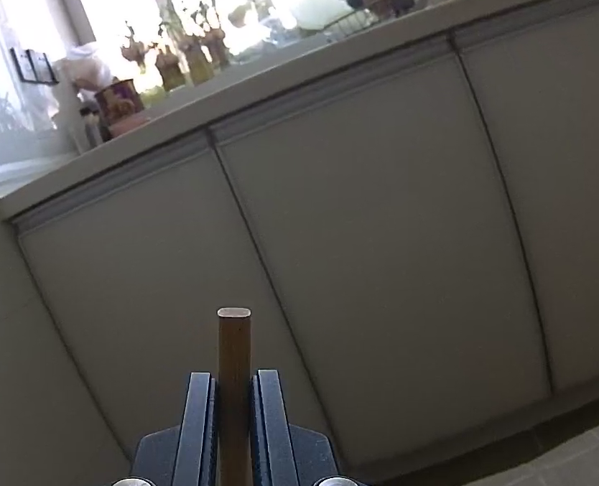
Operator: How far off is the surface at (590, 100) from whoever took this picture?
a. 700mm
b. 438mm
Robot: a.
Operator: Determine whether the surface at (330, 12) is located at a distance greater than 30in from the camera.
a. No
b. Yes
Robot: b.
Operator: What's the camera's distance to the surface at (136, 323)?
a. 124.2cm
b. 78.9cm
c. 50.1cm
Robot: b.
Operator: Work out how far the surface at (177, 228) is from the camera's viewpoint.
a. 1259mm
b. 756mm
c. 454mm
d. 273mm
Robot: b.
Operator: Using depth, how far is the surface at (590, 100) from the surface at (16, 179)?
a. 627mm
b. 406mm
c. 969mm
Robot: c.
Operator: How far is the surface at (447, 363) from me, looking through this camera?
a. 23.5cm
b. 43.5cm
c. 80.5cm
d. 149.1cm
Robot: c.
